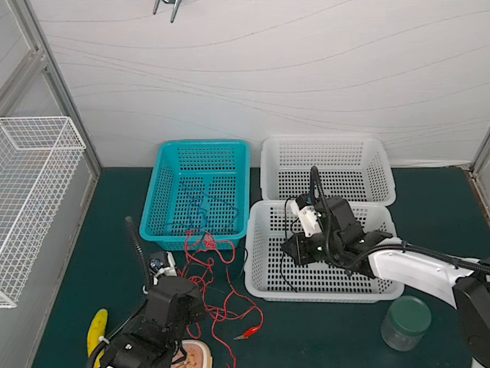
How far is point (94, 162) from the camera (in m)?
1.23
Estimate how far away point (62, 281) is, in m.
1.00
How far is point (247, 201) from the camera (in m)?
1.03
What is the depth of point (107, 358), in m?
0.56
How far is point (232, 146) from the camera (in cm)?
118.1
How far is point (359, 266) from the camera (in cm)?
70.0
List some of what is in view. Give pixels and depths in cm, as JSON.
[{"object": "clear jar green lid", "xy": [406, 322], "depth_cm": 81.5}, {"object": "blue cable in basket", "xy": [211, 211], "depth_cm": 113.4}]
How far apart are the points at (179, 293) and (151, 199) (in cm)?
48.2
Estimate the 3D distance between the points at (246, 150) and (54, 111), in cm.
52.5
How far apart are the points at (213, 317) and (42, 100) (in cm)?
68.1
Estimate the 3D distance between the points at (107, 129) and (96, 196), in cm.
20.0
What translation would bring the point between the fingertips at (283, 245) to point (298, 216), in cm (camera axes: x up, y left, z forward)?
6.9, -3.0, -6.9
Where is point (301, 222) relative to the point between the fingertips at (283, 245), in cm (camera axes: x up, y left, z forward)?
5.7, -3.7, -7.8
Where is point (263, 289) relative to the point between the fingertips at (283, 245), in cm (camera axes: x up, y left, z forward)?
-10.9, 4.8, 3.6
